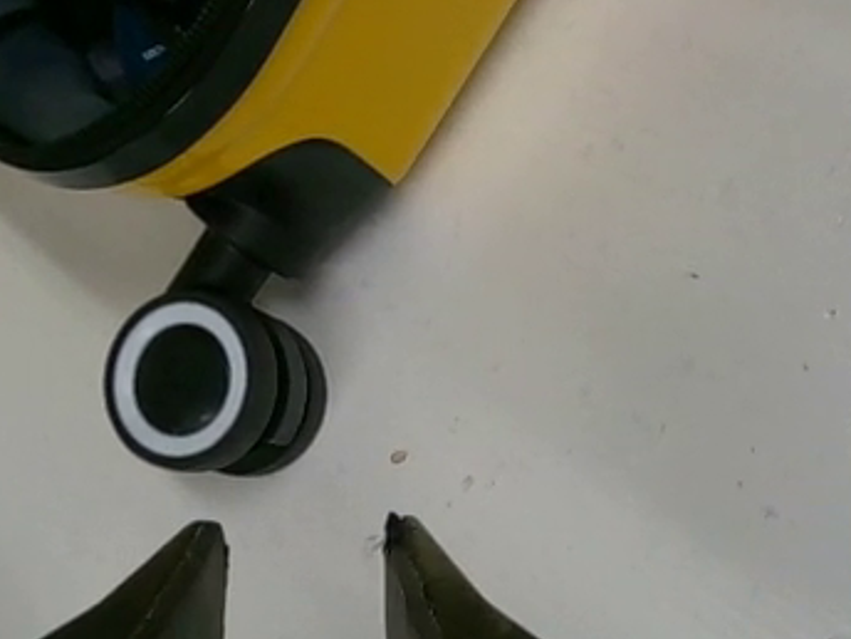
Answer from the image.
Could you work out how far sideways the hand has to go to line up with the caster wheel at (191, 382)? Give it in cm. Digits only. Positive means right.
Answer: -3.7
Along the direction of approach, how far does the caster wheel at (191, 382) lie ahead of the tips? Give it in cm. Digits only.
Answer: 11.0
